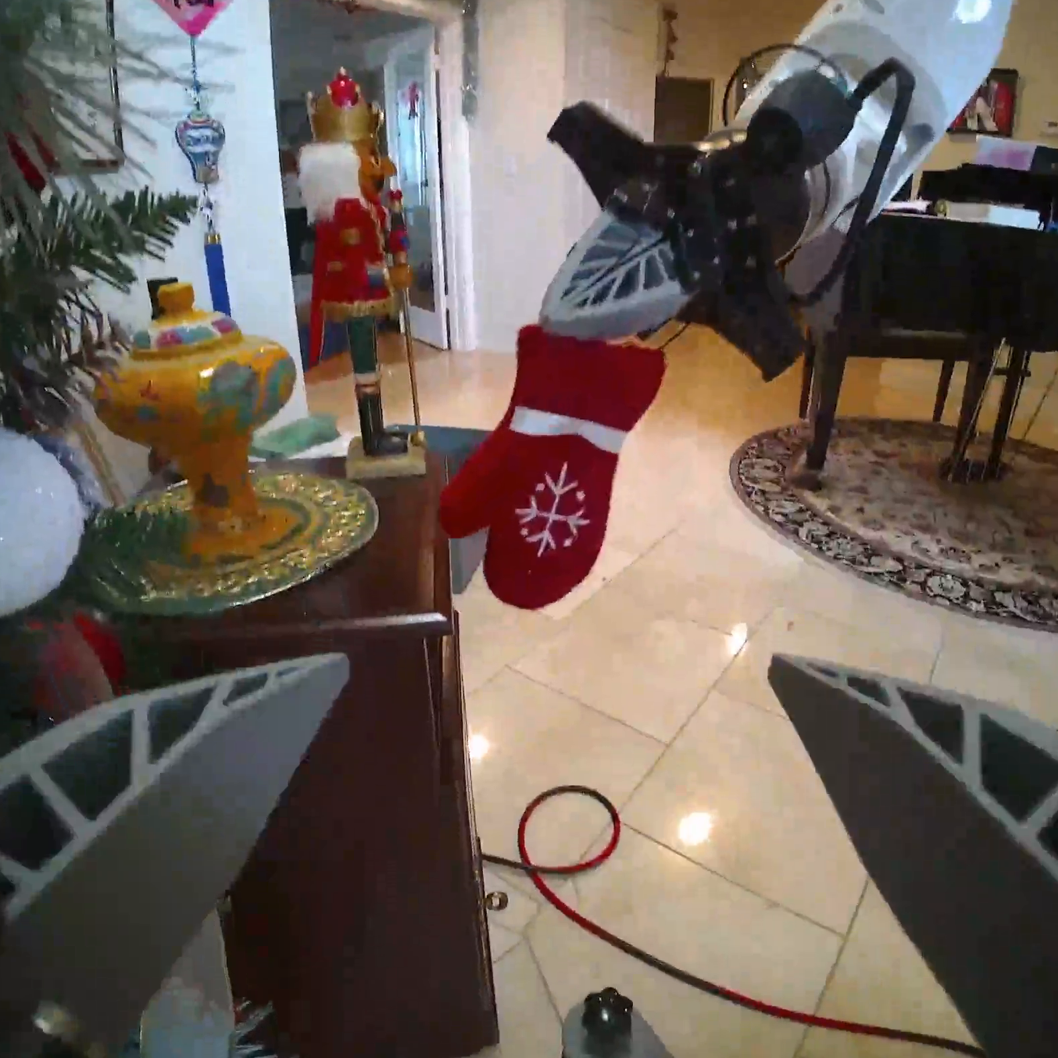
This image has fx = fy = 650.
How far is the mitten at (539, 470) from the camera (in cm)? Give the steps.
Physical size ≈ 11.4 cm
Edge pixels: (494, 596), (587, 339)
Size in pixels = √((587 − 494)² + (596 − 339)²) = 273 px
Distance = focal length × physical size ÷ size in pixels = 650 × 11.4 ÷ 273 = 27.1 cm
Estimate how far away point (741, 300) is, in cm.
27.5
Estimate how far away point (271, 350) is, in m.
0.480
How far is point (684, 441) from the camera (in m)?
2.736
